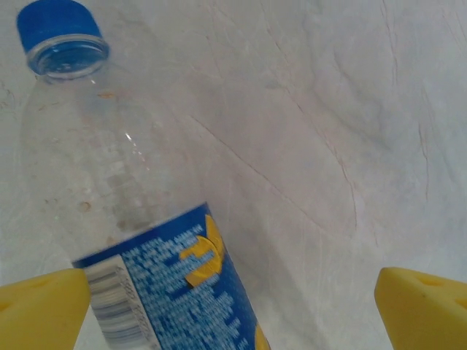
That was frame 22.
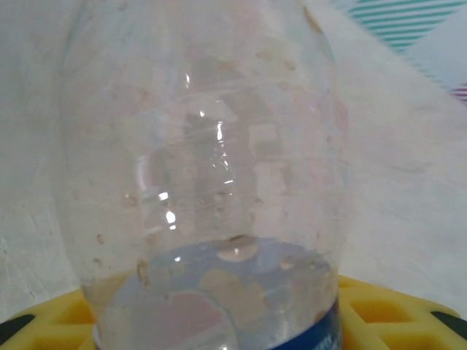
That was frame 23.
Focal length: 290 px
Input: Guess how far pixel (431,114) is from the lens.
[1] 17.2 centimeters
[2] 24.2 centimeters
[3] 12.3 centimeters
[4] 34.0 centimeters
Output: [4]
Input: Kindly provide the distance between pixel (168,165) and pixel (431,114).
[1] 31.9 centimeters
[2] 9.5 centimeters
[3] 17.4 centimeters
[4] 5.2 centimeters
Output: [1]
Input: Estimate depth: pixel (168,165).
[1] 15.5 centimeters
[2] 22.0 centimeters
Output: [2]
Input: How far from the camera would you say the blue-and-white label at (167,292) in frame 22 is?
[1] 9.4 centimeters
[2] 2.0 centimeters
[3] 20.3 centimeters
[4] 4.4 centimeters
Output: [1]
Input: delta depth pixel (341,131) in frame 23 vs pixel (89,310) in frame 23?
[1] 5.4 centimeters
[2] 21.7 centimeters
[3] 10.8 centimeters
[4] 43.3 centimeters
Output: [2]
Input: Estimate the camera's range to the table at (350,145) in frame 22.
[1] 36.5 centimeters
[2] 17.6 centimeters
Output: [2]
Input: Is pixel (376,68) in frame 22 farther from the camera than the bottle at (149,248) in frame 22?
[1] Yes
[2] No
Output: [1]
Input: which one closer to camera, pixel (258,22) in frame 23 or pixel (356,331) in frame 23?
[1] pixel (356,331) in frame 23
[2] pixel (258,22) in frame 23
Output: [1]
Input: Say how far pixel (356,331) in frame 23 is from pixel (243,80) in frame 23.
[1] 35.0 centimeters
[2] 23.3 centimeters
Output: [2]
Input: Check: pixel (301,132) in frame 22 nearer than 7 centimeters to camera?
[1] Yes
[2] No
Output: [2]
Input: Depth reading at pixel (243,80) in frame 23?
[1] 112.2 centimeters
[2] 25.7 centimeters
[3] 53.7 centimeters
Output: [2]
